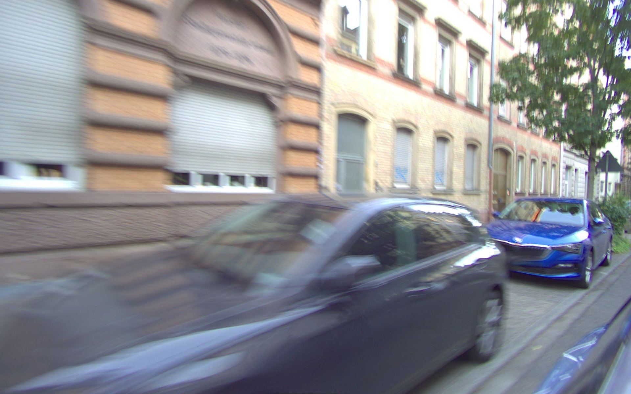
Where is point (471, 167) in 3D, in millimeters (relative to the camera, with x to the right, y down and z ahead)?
(6670, -1021, 13574)

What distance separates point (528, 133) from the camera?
17.4 metres

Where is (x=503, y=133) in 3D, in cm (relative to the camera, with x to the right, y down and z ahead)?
(893, -268, 1518)

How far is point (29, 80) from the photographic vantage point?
4698 mm

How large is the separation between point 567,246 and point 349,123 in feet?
17.9

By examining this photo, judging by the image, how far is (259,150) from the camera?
7363 mm

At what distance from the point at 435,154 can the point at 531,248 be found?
6271 millimetres

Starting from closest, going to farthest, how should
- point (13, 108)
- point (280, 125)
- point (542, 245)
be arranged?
point (13, 108) < point (542, 245) < point (280, 125)

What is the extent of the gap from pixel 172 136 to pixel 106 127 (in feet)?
4.04

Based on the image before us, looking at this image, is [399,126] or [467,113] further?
[467,113]

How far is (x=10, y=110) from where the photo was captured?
456 cm

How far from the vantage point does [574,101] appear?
9639mm

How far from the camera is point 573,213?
689 centimetres

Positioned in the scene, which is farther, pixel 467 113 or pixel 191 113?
pixel 467 113

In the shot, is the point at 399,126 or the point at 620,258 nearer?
the point at 620,258

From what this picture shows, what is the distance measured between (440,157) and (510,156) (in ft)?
22.0

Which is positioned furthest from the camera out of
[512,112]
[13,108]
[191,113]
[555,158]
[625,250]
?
[555,158]

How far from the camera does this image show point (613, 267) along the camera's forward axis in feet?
22.5

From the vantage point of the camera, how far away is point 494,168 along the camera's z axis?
14.6 metres

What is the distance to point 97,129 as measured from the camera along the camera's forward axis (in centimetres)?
497

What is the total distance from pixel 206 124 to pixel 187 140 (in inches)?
19.9

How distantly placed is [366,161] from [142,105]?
582 cm

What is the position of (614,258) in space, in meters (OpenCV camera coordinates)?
(7.01, 1.46, 7.54)
